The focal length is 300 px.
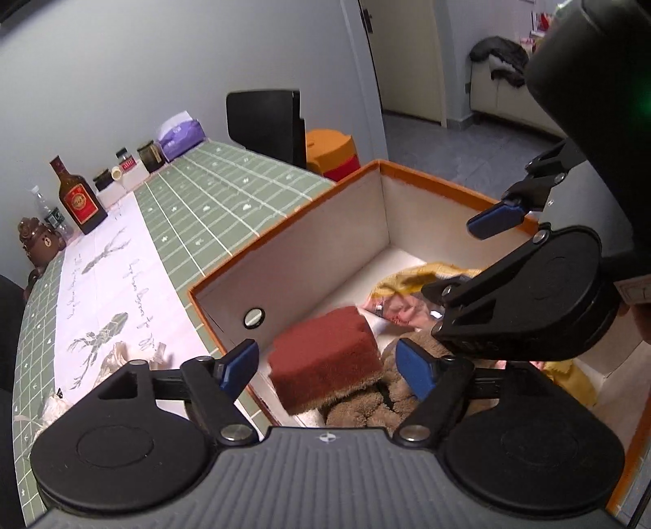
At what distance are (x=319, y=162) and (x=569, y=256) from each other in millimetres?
956

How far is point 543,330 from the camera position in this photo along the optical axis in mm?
70

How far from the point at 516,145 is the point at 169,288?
2.315 m

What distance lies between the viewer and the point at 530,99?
1.548 meters

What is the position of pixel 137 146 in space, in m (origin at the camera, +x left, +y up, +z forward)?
(0.627, 0.417, 0.805)

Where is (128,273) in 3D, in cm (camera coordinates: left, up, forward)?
(35.8, -0.3, 46.7)

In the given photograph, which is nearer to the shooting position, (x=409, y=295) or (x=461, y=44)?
(x=409, y=295)

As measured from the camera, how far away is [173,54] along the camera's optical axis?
719mm

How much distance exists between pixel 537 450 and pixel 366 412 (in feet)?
0.418

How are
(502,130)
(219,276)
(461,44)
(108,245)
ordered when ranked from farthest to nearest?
1. (502,130)
2. (461,44)
3. (108,245)
4. (219,276)

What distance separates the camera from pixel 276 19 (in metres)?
0.858

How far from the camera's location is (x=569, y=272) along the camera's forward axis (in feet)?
0.236

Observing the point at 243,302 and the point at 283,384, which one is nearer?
the point at 283,384

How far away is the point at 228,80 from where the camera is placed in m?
0.895

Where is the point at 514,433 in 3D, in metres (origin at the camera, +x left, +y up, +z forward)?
(-0.042, -0.036, 0.052)

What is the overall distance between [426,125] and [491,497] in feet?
8.699

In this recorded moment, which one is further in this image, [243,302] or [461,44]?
[461,44]

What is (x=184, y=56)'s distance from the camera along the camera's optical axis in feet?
2.451

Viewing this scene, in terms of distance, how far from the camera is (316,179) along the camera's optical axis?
1.636 feet

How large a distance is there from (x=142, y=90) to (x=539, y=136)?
2562 millimetres

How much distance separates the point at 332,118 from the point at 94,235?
1078 mm

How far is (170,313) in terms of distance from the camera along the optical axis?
1.209ft

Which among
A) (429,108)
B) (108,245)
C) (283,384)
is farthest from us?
(429,108)
